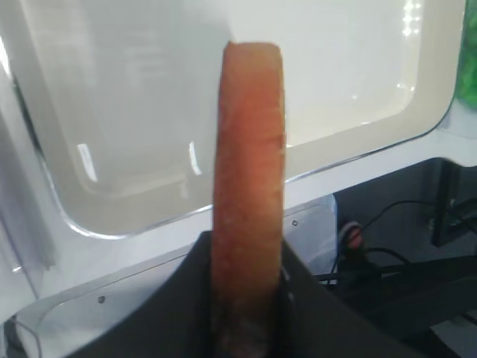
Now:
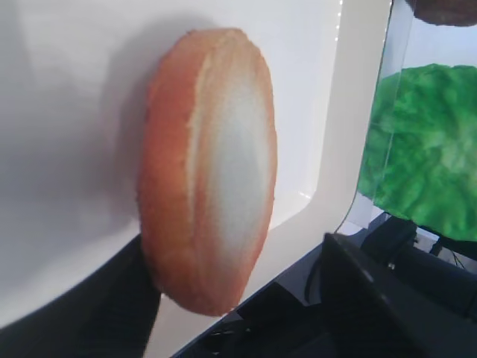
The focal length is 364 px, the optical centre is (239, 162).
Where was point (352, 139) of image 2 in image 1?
[440, 39]
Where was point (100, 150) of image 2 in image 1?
[205, 19]
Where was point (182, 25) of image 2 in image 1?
out of view
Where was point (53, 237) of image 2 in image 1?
[176, 81]
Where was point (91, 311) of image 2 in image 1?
on the gripper
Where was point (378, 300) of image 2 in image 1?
on the gripper
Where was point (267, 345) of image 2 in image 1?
[375, 291]
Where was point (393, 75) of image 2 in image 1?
out of view
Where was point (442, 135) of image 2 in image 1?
out of view
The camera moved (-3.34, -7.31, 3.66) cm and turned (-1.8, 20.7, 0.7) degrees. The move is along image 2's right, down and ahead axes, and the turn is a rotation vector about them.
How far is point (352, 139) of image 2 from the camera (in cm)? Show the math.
Match in image 1: (440, 39)
Lens distortion: small
Without the rotation = (440, 39) rotated by (1.8, -20.7, -0.7) degrees = (291, 40)
Shift in y = 40 - 139 = -99 px
Pixels from centre = 40 - 162 = -122 px
Depth = (focal length * move down - pixels from centre * move ahead) / shift = (364 * (-7.31) - (-122) * 3.66) / (-99) = (-2660.84 - (-446.52)) / (-99) = -2214.32 / (-99) = 22.4 cm
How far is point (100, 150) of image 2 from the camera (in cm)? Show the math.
Match in image 1: (205, 19)
Lens distortion: small
Without the rotation = (205, 19) rotated by (1.8, -20.7, -0.7) degrees = (57, -10)
Shift in y = -10 - 150 = -160 px
Pixels from centre = -10 - 162 = -172 px
Depth = (focal length * move down - pixels from centre * move ahead) / shift = (364 * (-7.31) - (-172) * 3.66) / (-160) = (-2660.84 - (-629.52)) / (-160) = -2031.32 / (-160) = 12.7 cm
